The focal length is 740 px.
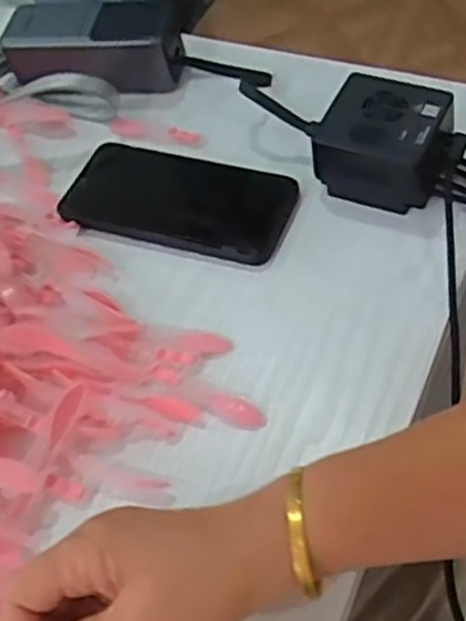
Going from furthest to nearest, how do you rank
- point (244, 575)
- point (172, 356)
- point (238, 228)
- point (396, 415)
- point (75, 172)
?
point (75, 172)
point (238, 228)
point (172, 356)
point (396, 415)
point (244, 575)

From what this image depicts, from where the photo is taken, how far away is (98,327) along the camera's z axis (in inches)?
18.39

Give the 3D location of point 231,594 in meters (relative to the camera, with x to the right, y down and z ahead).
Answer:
(0.000, 0.114, 0.299)

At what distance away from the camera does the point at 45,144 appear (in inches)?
24.03

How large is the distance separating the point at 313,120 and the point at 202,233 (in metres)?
0.113

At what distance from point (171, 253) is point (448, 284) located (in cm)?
18.7

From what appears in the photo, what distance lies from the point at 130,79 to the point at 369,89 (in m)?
0.205

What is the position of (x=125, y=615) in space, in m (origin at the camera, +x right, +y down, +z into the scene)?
(-0.041, 0.119, 0.295)

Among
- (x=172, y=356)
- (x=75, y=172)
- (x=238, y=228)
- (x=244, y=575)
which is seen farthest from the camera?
(x=75, y=172)

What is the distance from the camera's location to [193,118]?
0.589 meters

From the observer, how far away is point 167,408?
43.2cm

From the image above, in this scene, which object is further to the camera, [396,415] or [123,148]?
[123,148]

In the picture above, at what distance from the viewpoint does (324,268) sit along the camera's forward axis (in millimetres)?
484

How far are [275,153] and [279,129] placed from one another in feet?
0.071

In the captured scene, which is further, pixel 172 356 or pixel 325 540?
pixel 172 356

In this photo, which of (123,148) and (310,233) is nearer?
(310,233)

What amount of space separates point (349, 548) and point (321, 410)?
0.120 meters

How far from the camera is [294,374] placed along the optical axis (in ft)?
1.438

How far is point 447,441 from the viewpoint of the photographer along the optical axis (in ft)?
1.063

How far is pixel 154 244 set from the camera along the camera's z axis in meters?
0.516

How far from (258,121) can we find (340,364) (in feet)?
0.750

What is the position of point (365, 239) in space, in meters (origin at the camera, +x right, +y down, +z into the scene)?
(0.089, -0.047, 0.487)

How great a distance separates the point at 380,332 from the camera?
449mm
